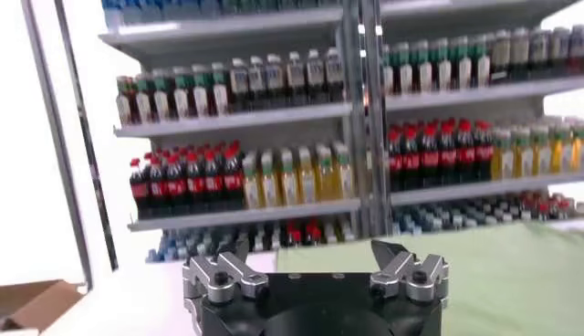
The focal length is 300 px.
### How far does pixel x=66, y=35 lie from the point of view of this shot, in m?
It's 0.954 m away.

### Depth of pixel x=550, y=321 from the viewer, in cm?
Maybe 33.4 cm.

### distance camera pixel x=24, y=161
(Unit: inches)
It's about 69.2 in away.

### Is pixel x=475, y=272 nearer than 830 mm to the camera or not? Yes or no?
yes

